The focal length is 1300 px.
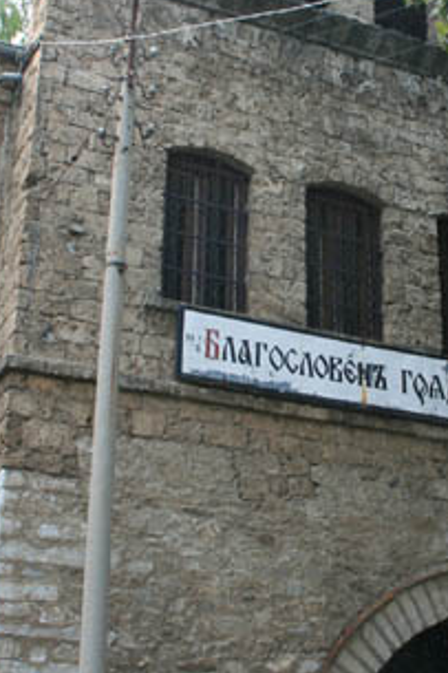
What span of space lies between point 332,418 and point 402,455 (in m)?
0.72

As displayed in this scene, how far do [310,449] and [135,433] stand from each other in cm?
146

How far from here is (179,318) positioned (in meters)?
9.96

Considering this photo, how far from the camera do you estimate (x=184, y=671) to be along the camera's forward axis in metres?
9.22

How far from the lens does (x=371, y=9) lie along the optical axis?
12.7m

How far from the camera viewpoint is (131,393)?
9656 mm

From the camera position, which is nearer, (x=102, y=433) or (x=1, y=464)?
(x=102, y=433)

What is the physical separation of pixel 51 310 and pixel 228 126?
240 centimetres

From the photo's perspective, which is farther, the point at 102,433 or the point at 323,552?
the point at 323,552

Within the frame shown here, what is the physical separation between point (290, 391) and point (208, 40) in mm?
3206

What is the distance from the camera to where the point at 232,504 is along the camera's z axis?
9797 mm

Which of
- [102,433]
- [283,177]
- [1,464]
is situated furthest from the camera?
[283,177]

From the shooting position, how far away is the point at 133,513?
943cm

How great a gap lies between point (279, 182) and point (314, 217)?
518mm

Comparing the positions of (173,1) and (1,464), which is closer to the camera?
(1,464)

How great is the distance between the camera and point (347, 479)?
10285mm

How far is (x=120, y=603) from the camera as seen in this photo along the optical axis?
9.18 m

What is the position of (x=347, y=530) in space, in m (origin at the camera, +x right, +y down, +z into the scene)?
(0.97, 1.52, 10.15)

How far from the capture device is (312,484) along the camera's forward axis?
33.2 ft

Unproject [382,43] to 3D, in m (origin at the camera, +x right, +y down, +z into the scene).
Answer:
(1.48, -2.75, 11.96)

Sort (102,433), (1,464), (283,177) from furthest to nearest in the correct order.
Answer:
1. (283,177)
2. (1,464)
3. (102,433)

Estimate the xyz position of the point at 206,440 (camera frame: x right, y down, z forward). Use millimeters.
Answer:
(-128, 778, 9839)

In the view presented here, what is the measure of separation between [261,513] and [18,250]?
8.84 ft
